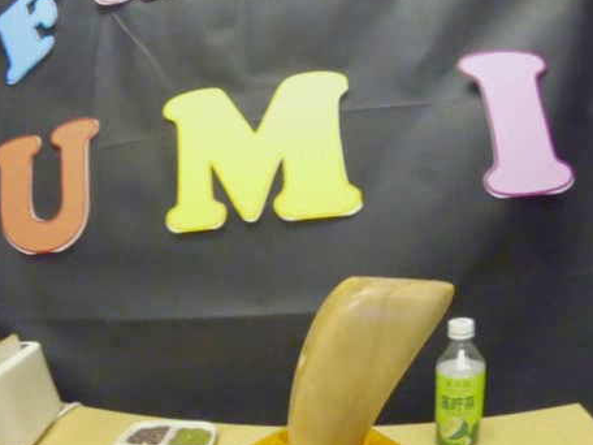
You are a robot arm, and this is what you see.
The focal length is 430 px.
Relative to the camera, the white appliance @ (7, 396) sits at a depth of 0.470 meters.
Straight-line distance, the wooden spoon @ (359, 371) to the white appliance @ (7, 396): 0.644 meters.
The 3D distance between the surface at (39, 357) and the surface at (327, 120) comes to 0.688 meters.
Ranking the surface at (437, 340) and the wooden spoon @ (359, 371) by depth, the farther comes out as the surface at (437, 340).
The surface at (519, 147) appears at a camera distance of 0.614 meters.
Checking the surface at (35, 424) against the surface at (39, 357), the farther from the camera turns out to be the surface at (39, 357).
